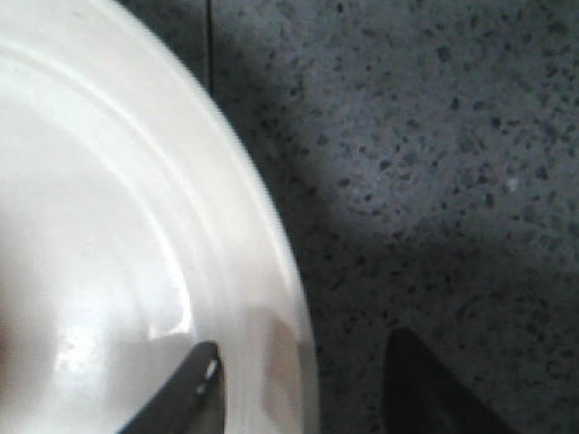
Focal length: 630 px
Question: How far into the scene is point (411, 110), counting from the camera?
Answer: 14.2 cm

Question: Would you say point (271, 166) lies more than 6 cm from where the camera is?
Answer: yes

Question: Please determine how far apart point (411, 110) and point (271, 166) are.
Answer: 3.5 cm

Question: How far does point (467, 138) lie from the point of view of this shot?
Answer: 14.1 cm

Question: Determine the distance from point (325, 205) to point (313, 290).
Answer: 2.0 cm

